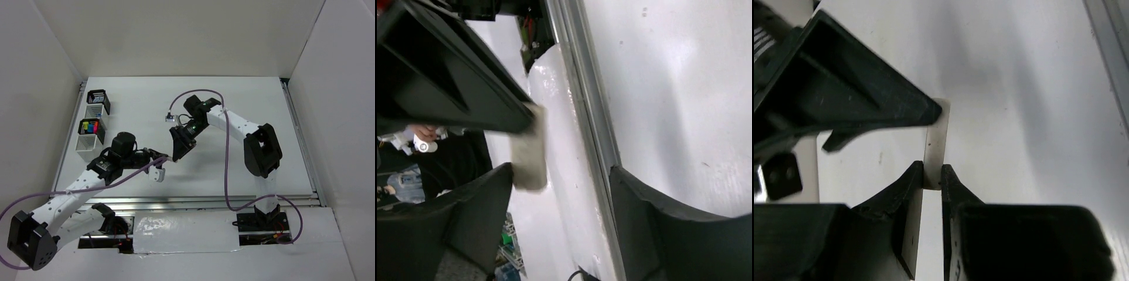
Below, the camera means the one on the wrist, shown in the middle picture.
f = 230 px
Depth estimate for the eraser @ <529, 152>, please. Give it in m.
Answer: It's about 0.135 meters away.
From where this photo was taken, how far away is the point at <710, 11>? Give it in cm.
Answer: It's roughly 18.7 centimeters from the lens.
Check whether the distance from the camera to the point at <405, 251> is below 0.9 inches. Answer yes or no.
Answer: no
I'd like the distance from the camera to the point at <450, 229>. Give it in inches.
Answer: I'd estimate 2.9 inches.
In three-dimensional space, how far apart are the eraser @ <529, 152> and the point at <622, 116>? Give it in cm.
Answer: Estimated: 18.2 centimeters.
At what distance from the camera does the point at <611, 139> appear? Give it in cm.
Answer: It's about 31.4 centimeters away.
